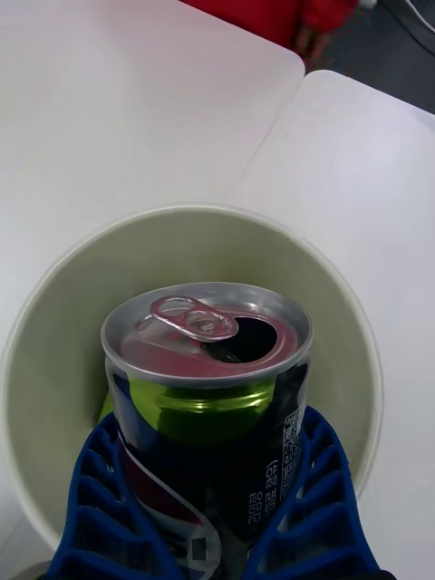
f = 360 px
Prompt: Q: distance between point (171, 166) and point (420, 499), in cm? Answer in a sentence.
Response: Point (171, 166) and point (420, 499) are 50.1 cm apart.

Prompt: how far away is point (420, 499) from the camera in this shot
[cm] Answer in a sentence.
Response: The camera sees point (420, 499) at a depth of 38.2 cm.

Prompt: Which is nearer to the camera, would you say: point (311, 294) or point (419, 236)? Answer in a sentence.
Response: Of point (419, 236) and point (311, 294), the one nearer the lens is point (311, 294).

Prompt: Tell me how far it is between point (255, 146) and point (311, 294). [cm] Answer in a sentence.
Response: The distance separating point (255, 146) and point (311, 294) is roughly 34.1 cm.

